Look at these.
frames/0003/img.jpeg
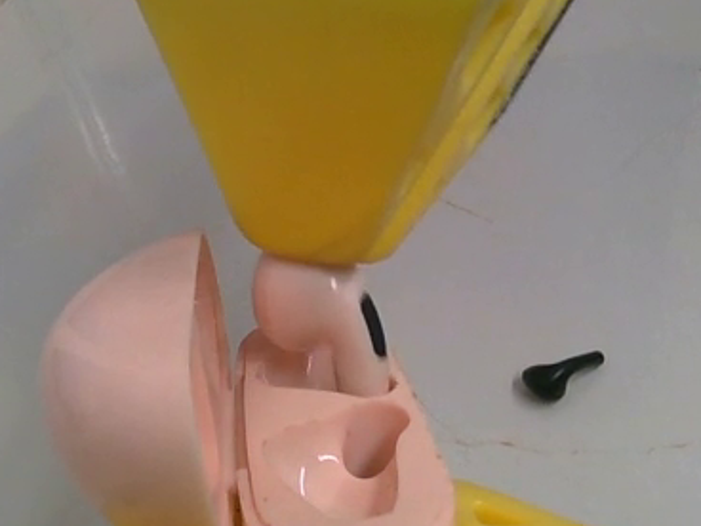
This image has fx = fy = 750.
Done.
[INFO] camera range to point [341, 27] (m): 0.062
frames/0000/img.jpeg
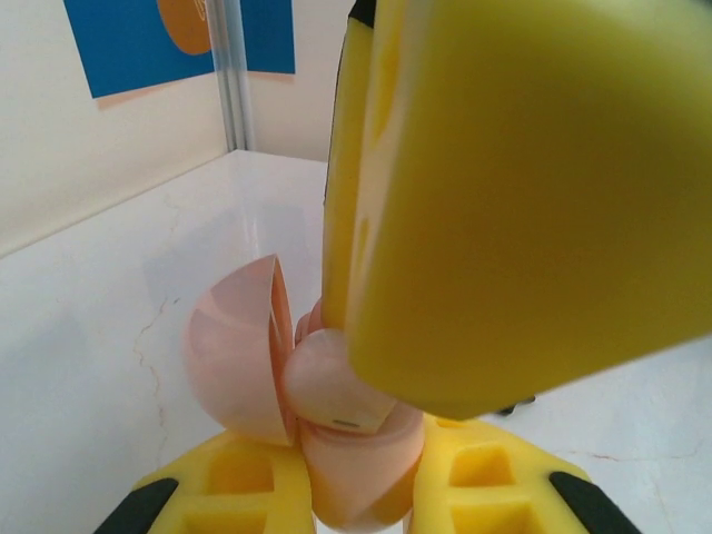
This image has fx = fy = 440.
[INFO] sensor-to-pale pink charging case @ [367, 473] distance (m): 0.064
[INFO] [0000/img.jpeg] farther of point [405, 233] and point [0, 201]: point [0, 201]
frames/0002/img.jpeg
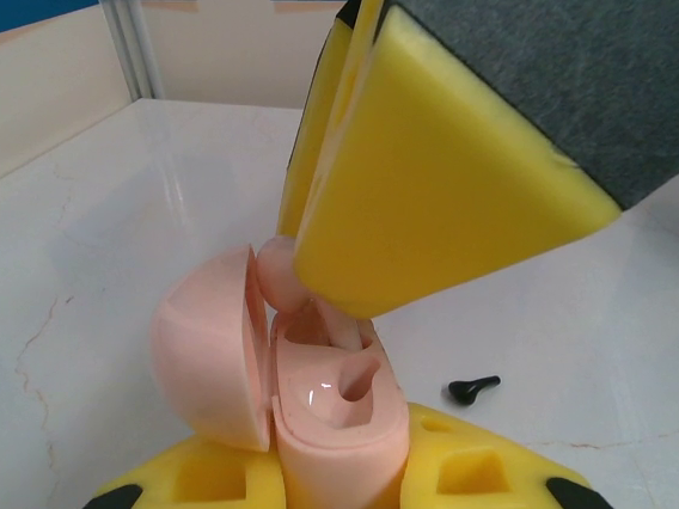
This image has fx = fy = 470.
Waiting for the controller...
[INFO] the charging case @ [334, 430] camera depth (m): 0.069
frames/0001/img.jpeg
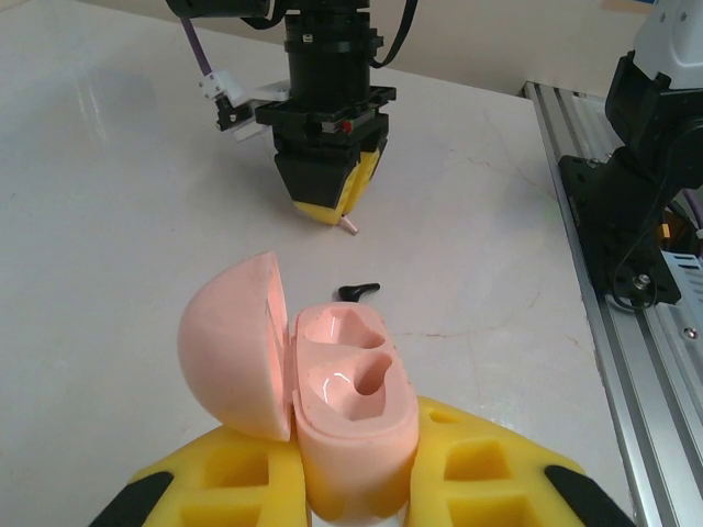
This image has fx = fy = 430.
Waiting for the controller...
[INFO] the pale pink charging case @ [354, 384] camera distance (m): 0.082
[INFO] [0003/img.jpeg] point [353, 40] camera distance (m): 0.063
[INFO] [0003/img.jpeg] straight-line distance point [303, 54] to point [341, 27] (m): 0.005
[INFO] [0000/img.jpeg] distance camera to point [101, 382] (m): 0.318
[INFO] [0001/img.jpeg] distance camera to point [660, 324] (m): 0.339
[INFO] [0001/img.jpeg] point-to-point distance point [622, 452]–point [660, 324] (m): 0.130
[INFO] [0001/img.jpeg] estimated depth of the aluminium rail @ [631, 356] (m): 0.313
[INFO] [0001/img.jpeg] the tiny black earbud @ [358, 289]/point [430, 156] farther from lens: point [430, 156]
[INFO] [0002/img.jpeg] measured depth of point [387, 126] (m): 0.052
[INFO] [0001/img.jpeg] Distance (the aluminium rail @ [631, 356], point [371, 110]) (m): 0.260
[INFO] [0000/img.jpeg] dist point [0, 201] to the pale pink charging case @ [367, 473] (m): 0.589
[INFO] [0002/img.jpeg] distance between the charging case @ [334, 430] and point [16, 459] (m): 0.269
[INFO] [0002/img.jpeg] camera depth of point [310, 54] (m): 0.660
